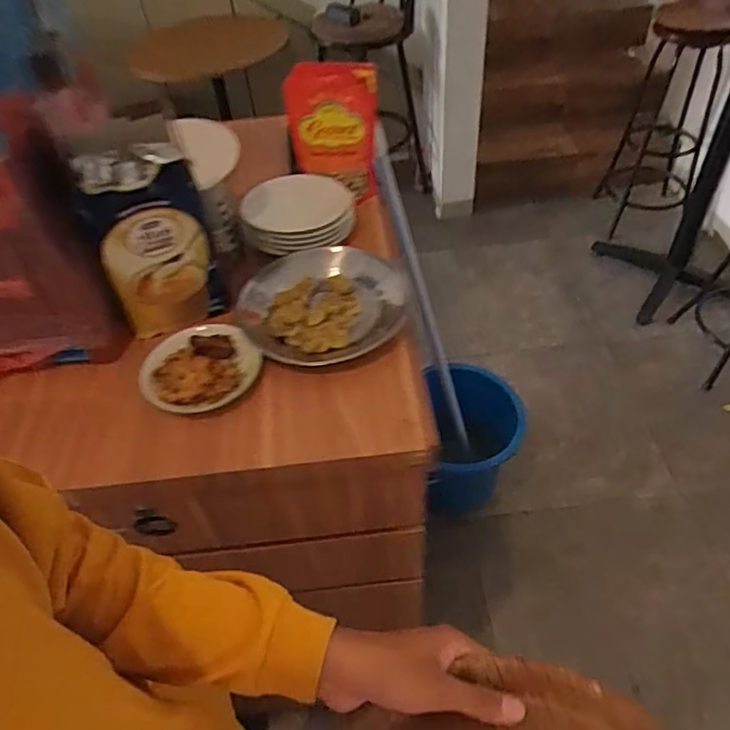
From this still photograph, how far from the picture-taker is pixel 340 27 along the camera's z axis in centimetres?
224.1

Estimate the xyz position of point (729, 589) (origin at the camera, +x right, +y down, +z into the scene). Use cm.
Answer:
(87.2, 53.8, 143.1)

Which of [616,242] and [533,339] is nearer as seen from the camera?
[533,339]

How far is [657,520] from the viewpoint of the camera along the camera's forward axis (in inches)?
61.91

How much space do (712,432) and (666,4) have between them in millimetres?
1319

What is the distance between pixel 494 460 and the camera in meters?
1.38

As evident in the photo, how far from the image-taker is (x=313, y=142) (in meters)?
0.90

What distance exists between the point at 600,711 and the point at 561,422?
153.7 cm

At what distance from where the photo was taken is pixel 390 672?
402 mm

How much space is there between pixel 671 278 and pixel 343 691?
2.08 m

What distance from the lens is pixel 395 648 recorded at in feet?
1.34

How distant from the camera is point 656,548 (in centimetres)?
152.3

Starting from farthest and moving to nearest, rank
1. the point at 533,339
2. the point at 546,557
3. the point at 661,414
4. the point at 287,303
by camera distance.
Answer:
the point at 533,339 → the point at 661,414 → the point at 546,557 → the point at 287,303

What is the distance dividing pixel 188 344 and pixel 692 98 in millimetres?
2118

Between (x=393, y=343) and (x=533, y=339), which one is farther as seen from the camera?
(x=533, y=339)

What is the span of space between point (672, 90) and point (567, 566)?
64.52 inches

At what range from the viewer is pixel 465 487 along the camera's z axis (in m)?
1.45

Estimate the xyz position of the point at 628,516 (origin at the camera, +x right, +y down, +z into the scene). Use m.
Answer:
(0.702, 0.404, 1.597)

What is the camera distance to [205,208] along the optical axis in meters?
0.74

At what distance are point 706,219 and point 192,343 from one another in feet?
6.46

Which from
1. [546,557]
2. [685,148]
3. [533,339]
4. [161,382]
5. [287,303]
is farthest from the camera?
[685,148]

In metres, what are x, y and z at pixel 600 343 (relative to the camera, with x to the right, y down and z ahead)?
(0.802, -0.075, 2.041)

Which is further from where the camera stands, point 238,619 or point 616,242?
point 616,242
